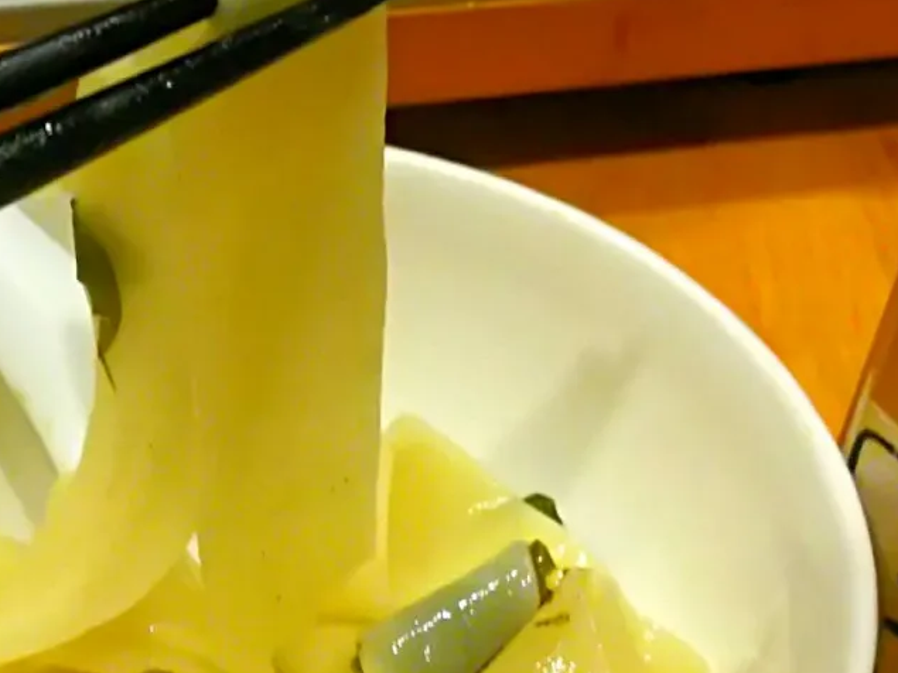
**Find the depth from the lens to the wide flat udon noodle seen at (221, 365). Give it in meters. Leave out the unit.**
0.303

